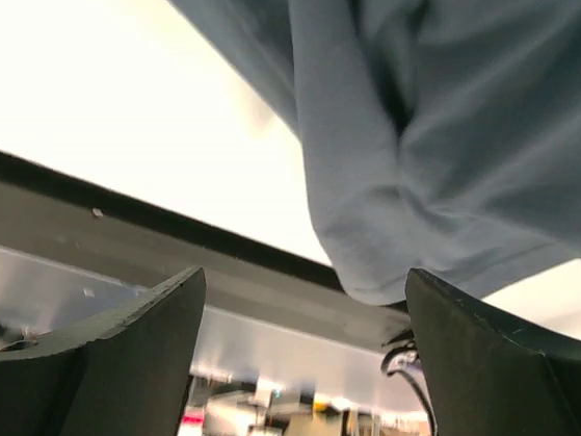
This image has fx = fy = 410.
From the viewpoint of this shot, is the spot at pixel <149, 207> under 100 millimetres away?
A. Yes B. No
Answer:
B
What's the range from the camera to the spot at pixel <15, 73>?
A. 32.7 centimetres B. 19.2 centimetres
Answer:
B
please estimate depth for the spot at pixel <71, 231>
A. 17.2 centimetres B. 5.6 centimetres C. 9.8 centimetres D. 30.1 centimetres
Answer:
D
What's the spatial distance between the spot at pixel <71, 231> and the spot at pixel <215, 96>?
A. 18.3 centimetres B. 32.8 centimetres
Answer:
A
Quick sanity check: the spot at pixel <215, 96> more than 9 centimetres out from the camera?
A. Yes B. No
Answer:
A
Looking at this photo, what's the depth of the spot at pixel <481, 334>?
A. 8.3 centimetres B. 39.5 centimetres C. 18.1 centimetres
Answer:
A
